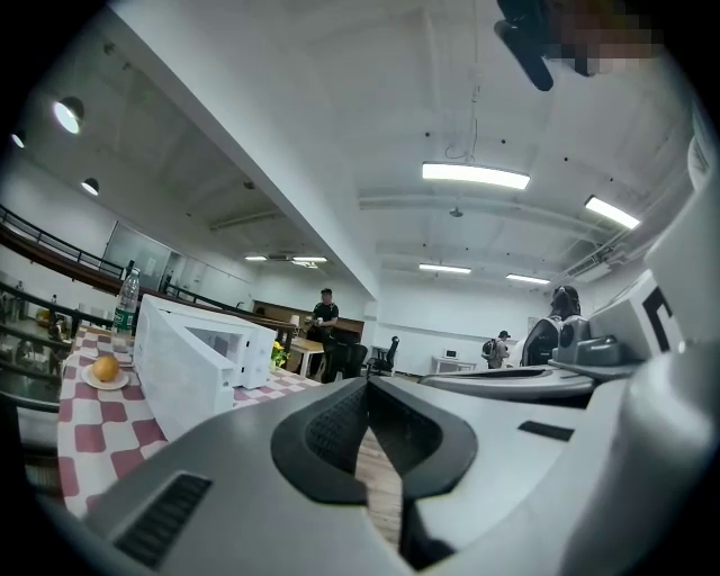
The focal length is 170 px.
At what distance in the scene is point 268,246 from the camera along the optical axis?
5272 mm

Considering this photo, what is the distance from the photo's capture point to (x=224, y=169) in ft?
7.613

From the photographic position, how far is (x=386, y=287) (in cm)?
534.9

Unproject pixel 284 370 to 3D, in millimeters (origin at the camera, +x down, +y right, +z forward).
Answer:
(469, -468, 920)

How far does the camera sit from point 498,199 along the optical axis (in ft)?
7.266

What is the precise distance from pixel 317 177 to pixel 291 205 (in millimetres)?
601

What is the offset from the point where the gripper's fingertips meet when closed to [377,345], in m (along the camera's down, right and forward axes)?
(1.533, 0.448, 4.823)

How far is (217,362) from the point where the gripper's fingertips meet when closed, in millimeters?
188

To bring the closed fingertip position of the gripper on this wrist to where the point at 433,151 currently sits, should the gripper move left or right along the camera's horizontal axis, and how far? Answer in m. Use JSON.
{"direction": "right", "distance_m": 0.998}

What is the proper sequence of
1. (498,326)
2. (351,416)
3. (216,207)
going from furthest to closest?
(498,326) > (216,207) > (351,416)

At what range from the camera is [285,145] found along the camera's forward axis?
1262mm

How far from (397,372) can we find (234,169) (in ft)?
20.571

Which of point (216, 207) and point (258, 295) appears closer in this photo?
point (216, 207)

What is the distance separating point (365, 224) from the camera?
3516mm

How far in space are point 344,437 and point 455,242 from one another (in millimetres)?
4417

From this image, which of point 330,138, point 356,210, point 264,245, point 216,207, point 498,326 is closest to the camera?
point 330,138

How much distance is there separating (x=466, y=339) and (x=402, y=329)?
194.9cm

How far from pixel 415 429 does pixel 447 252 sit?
185.24 inches

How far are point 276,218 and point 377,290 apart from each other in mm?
3444

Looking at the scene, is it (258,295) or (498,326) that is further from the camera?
(258,295)

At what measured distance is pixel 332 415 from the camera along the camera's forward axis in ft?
0.243

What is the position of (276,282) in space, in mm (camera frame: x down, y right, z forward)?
(-362, -3145, 5845)

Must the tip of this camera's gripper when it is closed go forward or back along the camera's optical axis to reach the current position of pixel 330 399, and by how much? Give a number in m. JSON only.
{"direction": "back", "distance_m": 0.029}

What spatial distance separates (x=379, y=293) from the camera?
5346 mm

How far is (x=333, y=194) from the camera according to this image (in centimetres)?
222.2

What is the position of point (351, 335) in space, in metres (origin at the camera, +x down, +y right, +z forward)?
(0.444, -0.108, 1.718)
